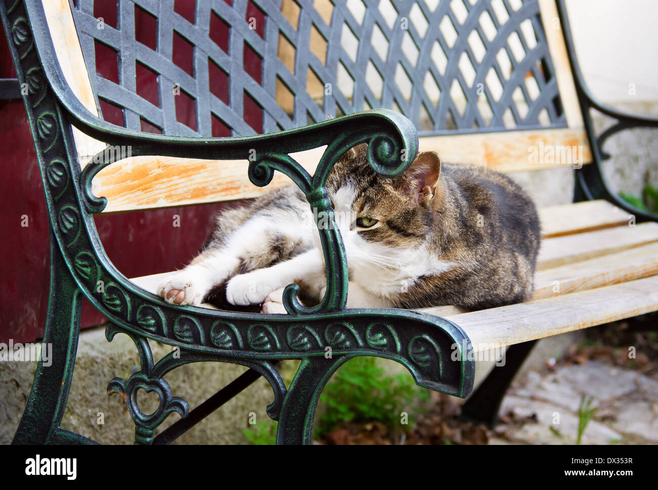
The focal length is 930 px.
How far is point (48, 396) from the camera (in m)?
1.166
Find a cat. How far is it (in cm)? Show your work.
Pixel: (379, 239)
Endpoints: (160, 286), (537, 226)
Apparent size = √((537 - 160)² + (286 - 226)²) = 382 px
Physical size ≈ 51.8 cm
Distance = focal length · physical size / apparent size = 930 · 51.8 / 382 = 126.1 cm
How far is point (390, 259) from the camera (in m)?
1.235
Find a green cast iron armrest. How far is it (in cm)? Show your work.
Pixel: (272, 158)
Endpoints: (88, 166), (399, 173)
Apparent size = √((399 - 88)² + (173 - 166)²) = 311 px
Physical size ≈ 35.1 cm
Distance = focal length · physical size / apparent size = 930 · 35.1 / 311 = 105.0 cm
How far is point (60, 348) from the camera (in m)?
1.160
